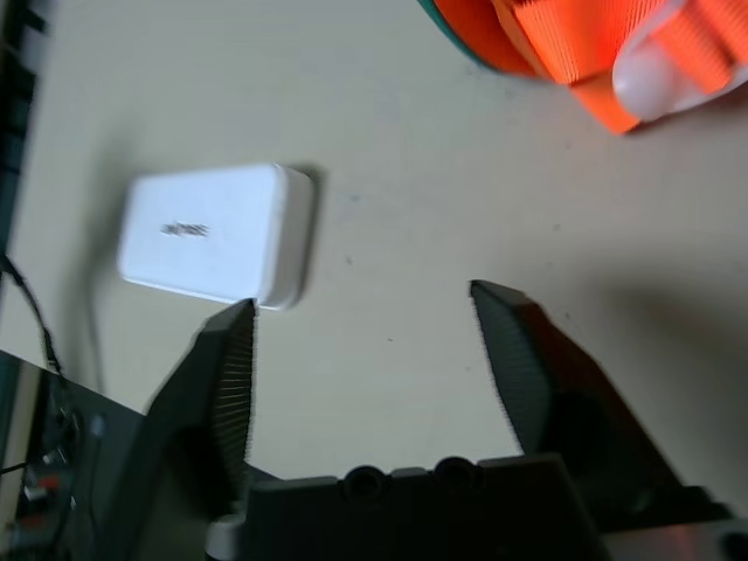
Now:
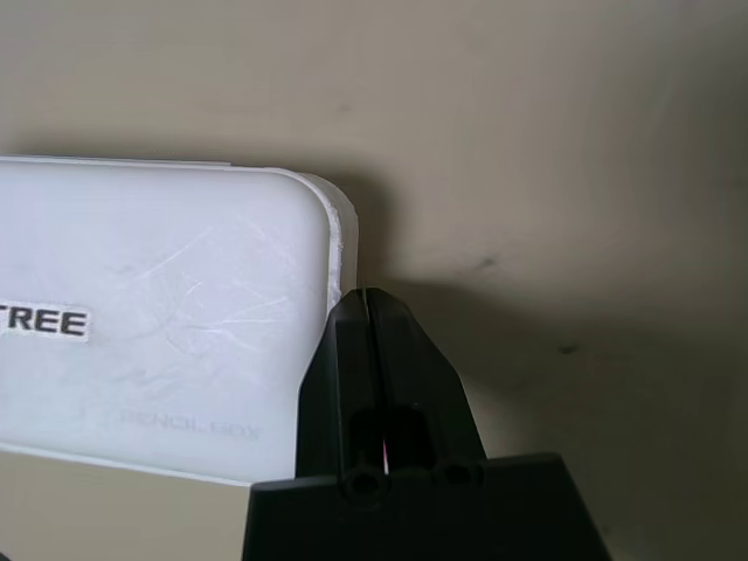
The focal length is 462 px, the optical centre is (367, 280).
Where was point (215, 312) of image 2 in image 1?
[234, 212]
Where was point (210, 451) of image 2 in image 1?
[231, 271]
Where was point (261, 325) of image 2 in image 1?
[250, 212]
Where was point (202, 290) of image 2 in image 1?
[230, 204]
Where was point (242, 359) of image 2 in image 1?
[243, 227]
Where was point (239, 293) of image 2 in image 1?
[243, 202]
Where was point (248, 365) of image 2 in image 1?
[245, 229]
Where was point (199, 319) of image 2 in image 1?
[229, 216]
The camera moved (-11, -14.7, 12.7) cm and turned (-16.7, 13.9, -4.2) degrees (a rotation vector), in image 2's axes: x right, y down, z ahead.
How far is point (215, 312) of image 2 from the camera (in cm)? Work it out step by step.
In image 1: (234, 212)
Lens distortion: small
With the camera's turn undone = (234, 212) rotated by (16.7, -13.9, 4.2) degrees = (90, 29)
Parallax in y = 29 - 312 = -283 px
Pixels from centre = 29 - 280 = -251 px
Depth = (focal length * move down - pixels from centre * move ahead) / parallax = (462 * (-14.7) - (-251) * 12.7) / (-283) = (-6791.4 - (-3187.7)) / (-283) = -3603.7 / (-283) = 12.7 cm
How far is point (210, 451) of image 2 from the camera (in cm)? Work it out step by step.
In image 1: (231, 271)
Lens distortion: small
With the camera's turn undone = (231, 271) rotated by (16.7, -13.9, 4.2) degrees = (91, 105)
Parallax in y = 105 - 451 = -346 px
Pixels from centre = 105 - 280 = -175 px
Depth = (focal length * move down - pixels from centre * move ahead) / parallax = (462 * (-14.7) - (-175) * 12.7) / (-346) = (-6791.4 - (-2222.5)) / (-346) = -4568.9 / (-346) = 13.2 cm
